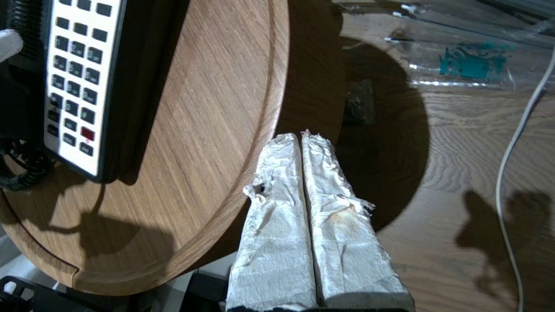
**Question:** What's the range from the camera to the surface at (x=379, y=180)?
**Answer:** 798 millimetres

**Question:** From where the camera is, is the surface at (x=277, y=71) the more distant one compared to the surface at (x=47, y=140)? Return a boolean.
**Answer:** false

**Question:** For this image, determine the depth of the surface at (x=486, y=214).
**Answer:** 704 millimetres

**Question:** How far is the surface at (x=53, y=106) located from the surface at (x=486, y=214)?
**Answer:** 764 millimetres

